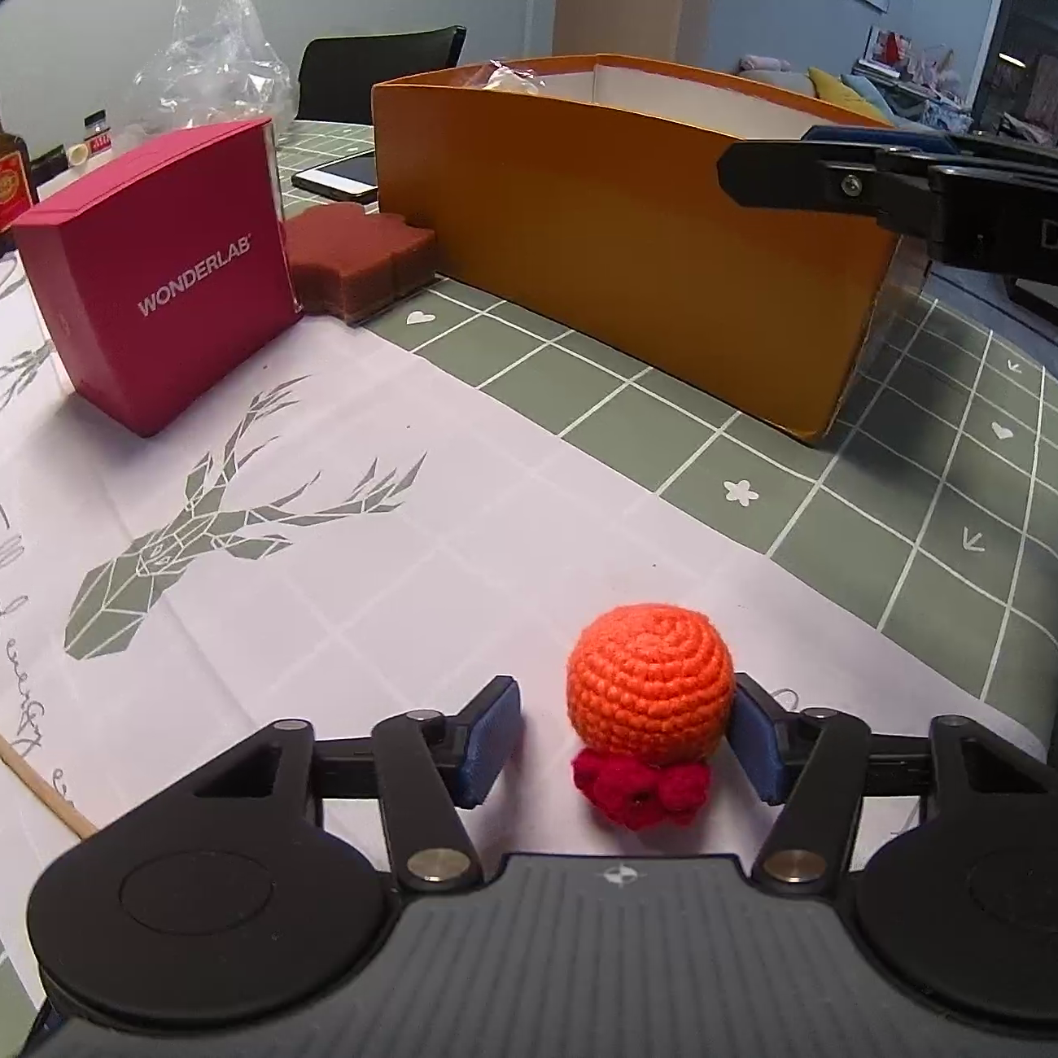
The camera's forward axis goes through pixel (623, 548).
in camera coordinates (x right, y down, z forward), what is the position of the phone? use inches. [-9.1, -12.5, 16.6]
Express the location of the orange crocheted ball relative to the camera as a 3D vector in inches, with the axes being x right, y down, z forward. [0.2, 1.0, 4.8]
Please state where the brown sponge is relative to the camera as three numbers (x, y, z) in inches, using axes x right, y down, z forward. [-5.4, -5.7, 10.6]
